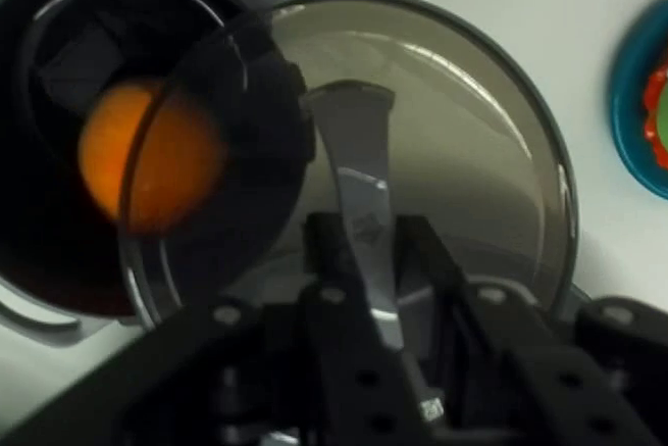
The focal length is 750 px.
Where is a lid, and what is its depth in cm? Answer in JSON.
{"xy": [475, 169], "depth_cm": 18.5}
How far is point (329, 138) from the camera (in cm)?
17.7
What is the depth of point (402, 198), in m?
0.182
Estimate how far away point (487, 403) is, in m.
0.109
